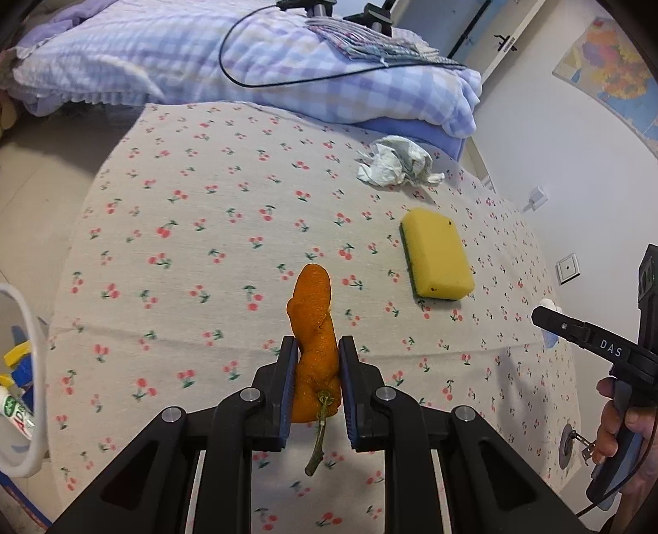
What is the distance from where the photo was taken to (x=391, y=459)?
1.84 inches

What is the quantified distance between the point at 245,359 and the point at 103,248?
0.151 meters

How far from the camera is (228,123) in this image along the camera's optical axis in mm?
266

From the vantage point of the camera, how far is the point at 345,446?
0.485 feet

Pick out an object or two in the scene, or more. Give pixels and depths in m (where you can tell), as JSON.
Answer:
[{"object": "crumpled paper wad", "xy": [396, 161], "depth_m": 0.292}, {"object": "cherry-print tablecloth", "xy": [191, 229], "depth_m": 0.188}, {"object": "orange peel", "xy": [313, 326], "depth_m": 0.104}, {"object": "white bin", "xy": [28, 374]}, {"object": "map", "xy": [616, 72]}, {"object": "yellow sponge", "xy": [437, 255], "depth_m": 0.227}]

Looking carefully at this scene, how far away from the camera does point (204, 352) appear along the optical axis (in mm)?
148

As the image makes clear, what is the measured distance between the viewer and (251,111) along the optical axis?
293 millimetres

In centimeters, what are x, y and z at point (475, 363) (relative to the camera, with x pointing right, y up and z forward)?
(15.0, -9.6, 22.4)

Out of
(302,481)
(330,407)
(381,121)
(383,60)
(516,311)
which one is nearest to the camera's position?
(330,407)

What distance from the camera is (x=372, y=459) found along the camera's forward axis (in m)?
0.148

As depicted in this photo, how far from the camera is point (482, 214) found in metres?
0.383

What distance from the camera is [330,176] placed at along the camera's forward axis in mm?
274

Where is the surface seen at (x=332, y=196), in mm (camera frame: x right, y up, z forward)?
(3, 72, 259)

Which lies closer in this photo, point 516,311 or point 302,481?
point 302,481

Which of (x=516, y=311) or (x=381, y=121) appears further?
(x=381, y=121)

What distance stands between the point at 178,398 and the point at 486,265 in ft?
1.232

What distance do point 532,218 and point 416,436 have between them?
47.98 inches

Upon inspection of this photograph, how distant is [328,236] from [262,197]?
0.229 ft
